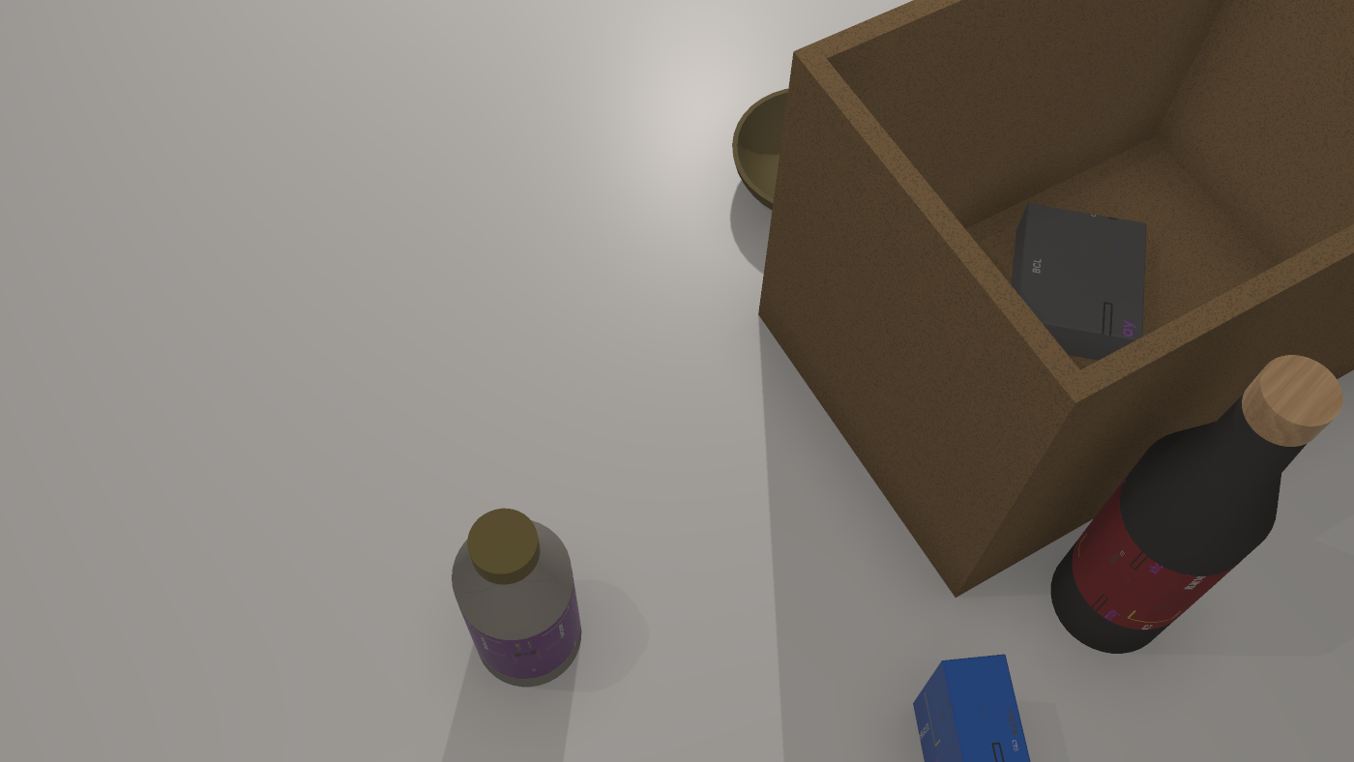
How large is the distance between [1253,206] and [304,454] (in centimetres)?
57.3

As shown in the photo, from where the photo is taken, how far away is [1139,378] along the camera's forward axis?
502mm

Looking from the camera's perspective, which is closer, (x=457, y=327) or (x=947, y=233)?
(x=947, y=233)

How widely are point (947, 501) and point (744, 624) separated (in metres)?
0.124

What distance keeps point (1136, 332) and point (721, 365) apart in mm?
233

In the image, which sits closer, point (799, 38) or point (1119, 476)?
point (1119, 476)

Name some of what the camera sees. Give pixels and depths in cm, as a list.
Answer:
- box (1082, 278): 73.4 cm

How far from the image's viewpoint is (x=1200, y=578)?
0.563 m

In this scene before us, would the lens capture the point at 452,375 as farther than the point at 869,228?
Yes

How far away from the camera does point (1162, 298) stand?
76.3 centimetres

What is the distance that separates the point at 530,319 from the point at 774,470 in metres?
0.170

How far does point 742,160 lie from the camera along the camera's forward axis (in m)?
0.787

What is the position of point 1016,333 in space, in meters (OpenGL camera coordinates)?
(0.132, 0.019, -0.498)

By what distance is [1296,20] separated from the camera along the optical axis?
0.680m

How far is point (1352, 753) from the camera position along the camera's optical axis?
0.639 meters

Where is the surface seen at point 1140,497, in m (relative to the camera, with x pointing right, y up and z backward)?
(0.200, -0.050, -0.552)

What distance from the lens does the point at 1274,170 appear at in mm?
741

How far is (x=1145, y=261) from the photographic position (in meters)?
0.776
